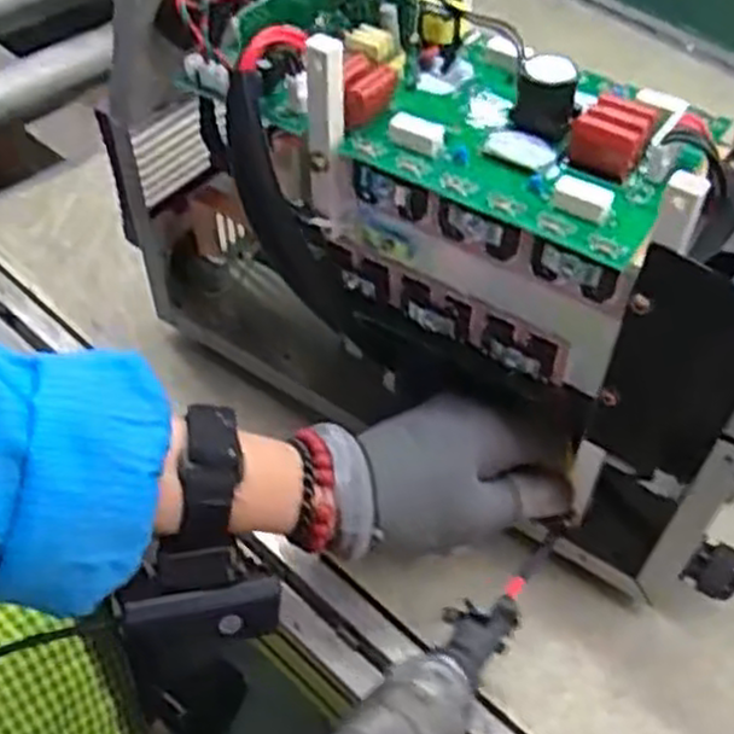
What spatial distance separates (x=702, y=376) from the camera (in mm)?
351

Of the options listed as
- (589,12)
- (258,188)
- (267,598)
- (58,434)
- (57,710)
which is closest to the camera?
(58,434)

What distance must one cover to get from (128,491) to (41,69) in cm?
60.2

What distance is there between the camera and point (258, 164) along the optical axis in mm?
424

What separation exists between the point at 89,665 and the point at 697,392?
1.603ft

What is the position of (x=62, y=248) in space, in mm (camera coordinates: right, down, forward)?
(-213, -82, 624)

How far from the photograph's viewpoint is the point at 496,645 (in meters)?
0.379

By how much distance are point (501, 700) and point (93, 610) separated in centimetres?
19.8

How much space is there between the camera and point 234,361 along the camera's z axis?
0.538 metres

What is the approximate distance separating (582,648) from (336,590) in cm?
13.1

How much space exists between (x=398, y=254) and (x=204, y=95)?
11.7 cm

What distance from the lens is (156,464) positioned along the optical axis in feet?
1.148

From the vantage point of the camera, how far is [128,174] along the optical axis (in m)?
0.491

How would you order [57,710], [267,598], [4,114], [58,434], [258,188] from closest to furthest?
[58,434]
[267,598]
[258,188]
[57,710]
[4,114]

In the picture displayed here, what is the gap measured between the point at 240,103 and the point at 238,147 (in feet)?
0.094

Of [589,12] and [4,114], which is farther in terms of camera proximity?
[589,12]

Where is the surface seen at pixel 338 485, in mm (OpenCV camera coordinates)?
(-13, 54, 384)

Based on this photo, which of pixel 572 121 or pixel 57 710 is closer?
pixel 572 121

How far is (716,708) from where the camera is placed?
0.406 m

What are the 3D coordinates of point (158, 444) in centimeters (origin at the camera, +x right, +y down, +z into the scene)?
(-8.4, 3.2, 35.2)

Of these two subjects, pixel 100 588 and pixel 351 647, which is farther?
pixel 351 647

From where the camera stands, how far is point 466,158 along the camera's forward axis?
1.237 ft

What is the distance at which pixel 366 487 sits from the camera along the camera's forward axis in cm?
38.7
